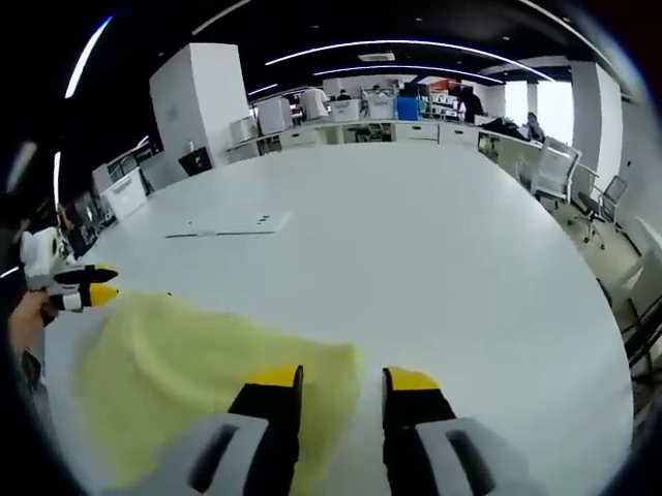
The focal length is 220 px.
Tell me how far into the scene pixel (392, 100) sits, measured from the camera.
61.6 in

Please compute the straight-line distance between pixel (202, 283) and pixel (392, 100).
85.3 in

Checking: how far is pixel (321, 423) from my camera right now?
4.1 in

